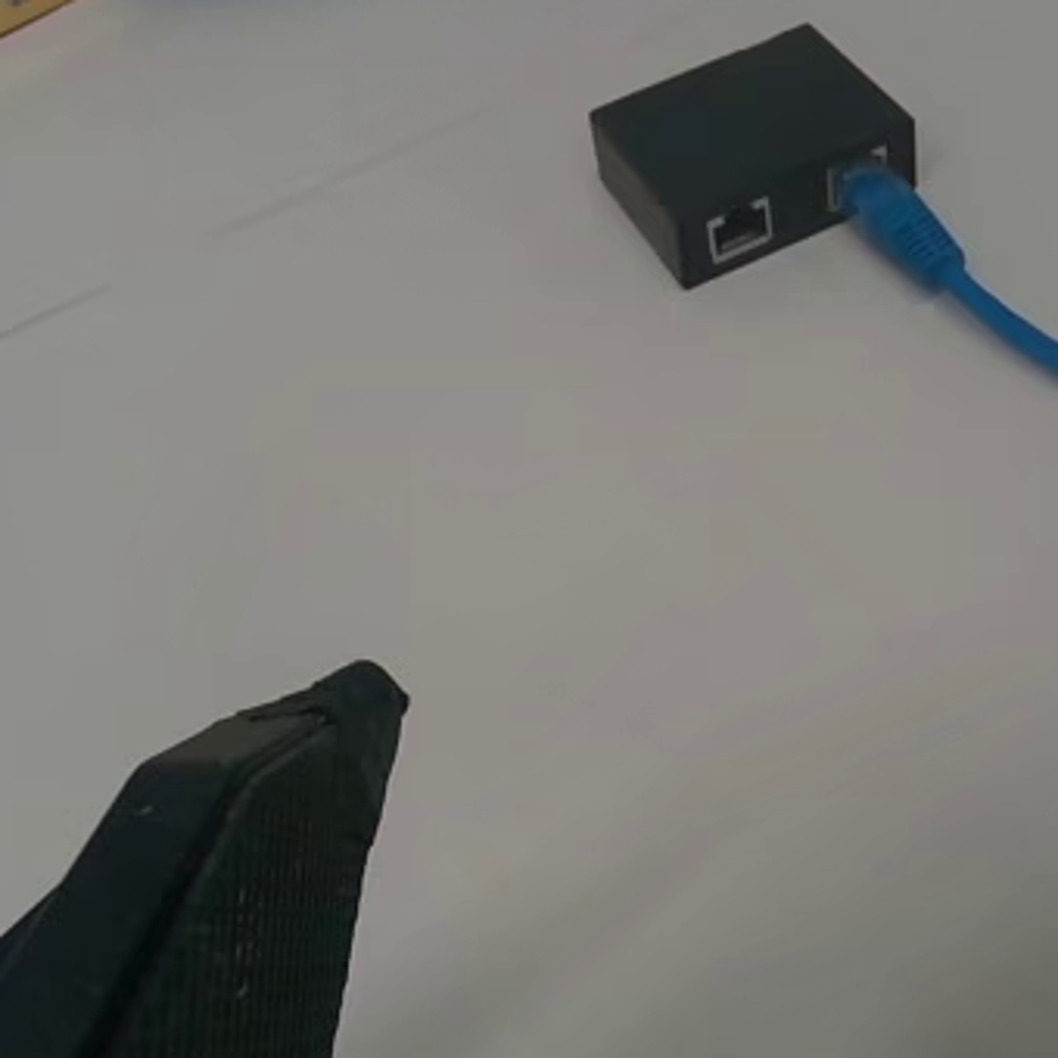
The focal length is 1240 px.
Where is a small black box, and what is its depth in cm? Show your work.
Position in the image: (726, 154)
Opposite edges: (623, 206), (885, 97)
Apparent span = √((885 - 623)² + (206 - 97)²) = 284 px
Actual span ≈ 5.7 cm
Depth = focal length × actual span / apparent span = 1240 × 5.7 / 284 = 24.9 cm
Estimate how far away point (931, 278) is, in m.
0.235
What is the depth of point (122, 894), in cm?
6.5
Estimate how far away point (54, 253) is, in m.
0.288
